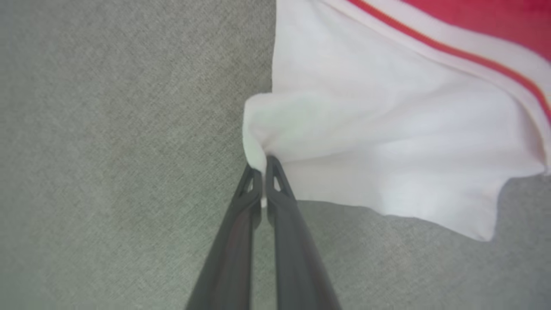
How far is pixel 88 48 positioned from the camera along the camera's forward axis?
12.0cm

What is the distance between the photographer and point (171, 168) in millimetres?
121

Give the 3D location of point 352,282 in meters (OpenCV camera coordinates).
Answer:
(0.045, 0.077, 0.120)

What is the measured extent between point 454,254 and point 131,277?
201 millimetres

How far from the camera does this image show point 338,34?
0.329 ft

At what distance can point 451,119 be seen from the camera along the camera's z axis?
0.096 metres

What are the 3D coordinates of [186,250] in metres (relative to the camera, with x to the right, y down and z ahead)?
(-0.055, 0.063, 0.129)

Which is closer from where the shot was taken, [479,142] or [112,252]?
[479,142]

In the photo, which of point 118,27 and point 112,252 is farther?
point 112,252

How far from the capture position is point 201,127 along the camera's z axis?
0.115m

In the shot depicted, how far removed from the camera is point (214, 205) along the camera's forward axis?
0.121 m

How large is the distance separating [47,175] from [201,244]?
4.70 inches

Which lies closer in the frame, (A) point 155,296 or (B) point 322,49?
(B) point 322,49

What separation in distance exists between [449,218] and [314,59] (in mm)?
108

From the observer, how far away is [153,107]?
11.7 cm

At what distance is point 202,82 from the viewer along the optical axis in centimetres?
11.1

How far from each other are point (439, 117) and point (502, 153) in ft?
0.127

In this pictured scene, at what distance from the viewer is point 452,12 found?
0.094 m

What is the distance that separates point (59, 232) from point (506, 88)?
283 mm

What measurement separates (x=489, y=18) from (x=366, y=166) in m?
0.089

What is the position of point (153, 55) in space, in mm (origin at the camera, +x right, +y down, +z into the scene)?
(-67, -51, 114)
